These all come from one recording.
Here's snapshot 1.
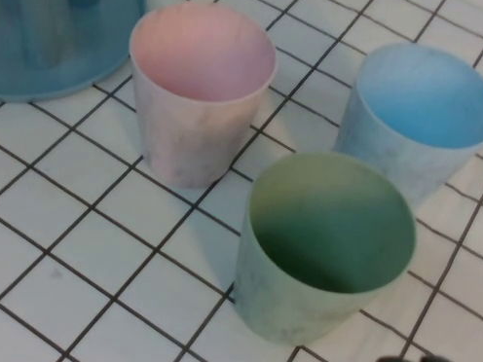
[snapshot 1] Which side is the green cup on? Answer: right
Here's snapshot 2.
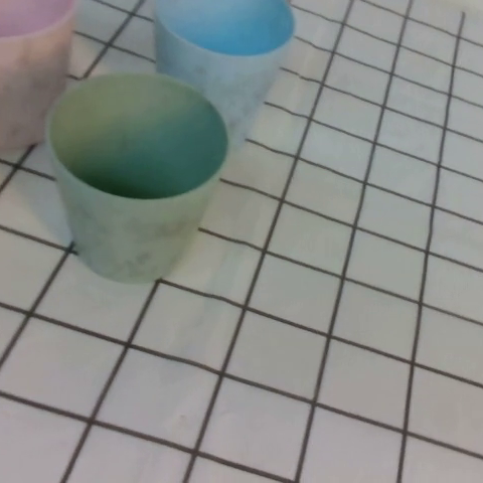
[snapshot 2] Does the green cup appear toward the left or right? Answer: left
